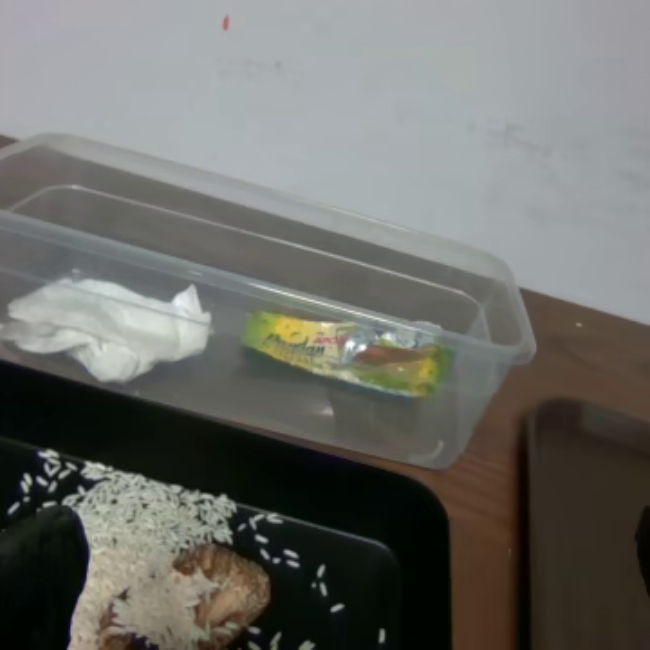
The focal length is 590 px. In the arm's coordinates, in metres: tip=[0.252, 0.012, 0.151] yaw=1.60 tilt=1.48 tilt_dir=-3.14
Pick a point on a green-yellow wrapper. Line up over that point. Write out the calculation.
Green-yellow wrapper: pixel (347, 349)
Where the gripper would land: below the picture
Gap right in the picture ≈ 0.017 m
Gap up in the picture ≈ 0.189 m
Picture right, in the arm's axes = (cos(yaw), sin(yaw)) = (cos(1.60), sin(1.60)) = (-0.029, 1.000)
Picture up, in the arm's axes = (-sin(yaw), cos(yaw)) = (-1.000, -0.029)
Move = gap right * picture right + gap up * picture up = 0.017 * (-0.029, 1.000) + 0.189 * (-1.000, -0.029) = (-0.189, 0.012) m
Goal = tip + move = (0.252, 0.012) + (-0.189, 0.012) = (0.063, 0.024) m
Distance to move = sqrt((-0.189)^2 + 0.012^2) = 0.189 m
Lined up to begin with (within 0.02 m)? 0.189 >= 0.02, so no
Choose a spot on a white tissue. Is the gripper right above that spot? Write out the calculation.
White tissue: pixel (109, 325)
Where the gripper would land: below the picture
Gap right in the picture ≈ -0.108 m
Gap up in the picture ≈ 0.205 m
Picture right, in the arm's axes = (cos(yaw), sin(yaw)) = (cos(1.60), sin(1.60)) = (-0.029, 1.000)
Picture up, in the arm's axes = (-sin(yaw), cos(yaw)) = (-1.000, -0.029)
Move = gap right * picture right + gap up * picture up = -0.108 * (-0.029, 1.000) + 0.205 * (-1.000, -0.029) = (-0.202, -0.114) m
Goal = tip + move = (0.252, 0.012) + (-0.202, -0.114) = (0.050, -0.102) m
Distance to move = sqrt((-0.202)^2 + (-0.114)^2) = 0.232 m
Lined up (within 0.02 m)? 0.232 >= 0.02, so no
